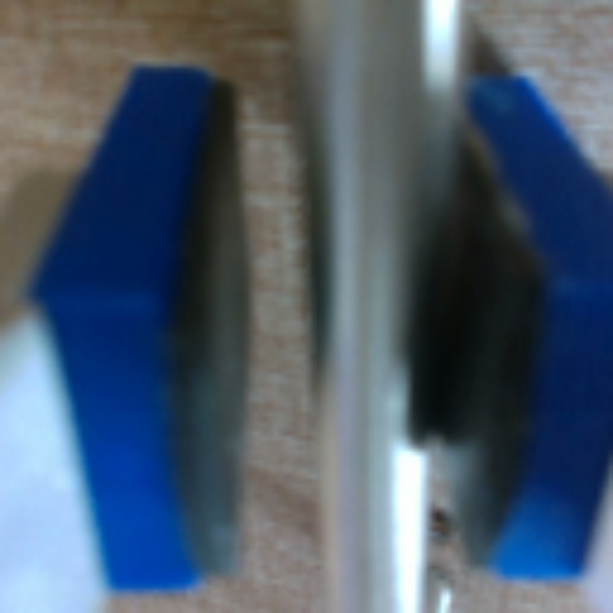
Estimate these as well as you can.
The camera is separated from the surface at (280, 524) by 10.9cm.
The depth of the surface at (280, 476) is 10.5cm.
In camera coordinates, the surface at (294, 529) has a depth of 10.9cm.
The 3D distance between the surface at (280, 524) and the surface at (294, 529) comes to 0.3cm.
